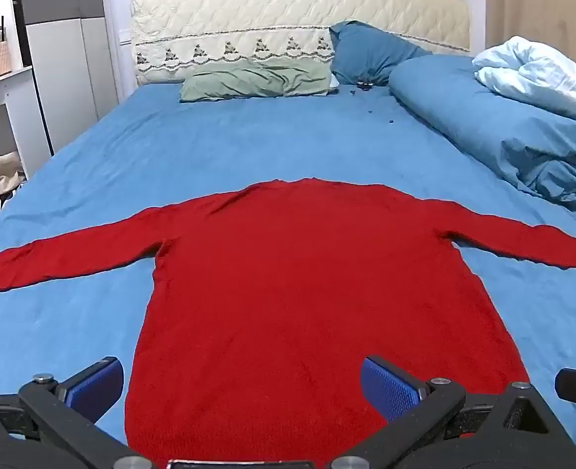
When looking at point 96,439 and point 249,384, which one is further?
point 249,384

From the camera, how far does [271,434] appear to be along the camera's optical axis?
194mm

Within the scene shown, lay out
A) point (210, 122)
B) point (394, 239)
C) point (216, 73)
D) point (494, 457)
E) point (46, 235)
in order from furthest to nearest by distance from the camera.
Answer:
point (216, 73) → point (210, 122) → point (46, 235) → point (394, 239) → point (494, 457)

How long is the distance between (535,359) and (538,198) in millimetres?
520

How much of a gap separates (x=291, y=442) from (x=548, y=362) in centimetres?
25.2

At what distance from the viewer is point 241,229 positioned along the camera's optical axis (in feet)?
1.299

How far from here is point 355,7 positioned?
159.1 centimetres

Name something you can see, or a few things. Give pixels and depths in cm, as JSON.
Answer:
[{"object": "blue bed sheet", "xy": [196, 144], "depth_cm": 90.6}, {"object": "rolled blue duvet", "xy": [517, 130], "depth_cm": 68.1}, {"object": "red long-sleeved sweater", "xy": [315, 289], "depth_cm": 30.8}]

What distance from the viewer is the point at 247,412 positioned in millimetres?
206

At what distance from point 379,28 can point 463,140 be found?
43.71 inches

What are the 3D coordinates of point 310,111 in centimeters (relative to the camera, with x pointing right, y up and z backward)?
(8.1, 41.4, -119.2)

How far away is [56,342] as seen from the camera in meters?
0.272

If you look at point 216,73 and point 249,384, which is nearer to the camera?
point 249,384

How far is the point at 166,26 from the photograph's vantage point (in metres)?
1.594

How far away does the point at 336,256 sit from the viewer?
34.7cm

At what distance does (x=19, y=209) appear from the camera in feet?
2.055

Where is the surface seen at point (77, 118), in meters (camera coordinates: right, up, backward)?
(-0.890, 0.536, -1.362)

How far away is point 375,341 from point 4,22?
139.9 centimetres
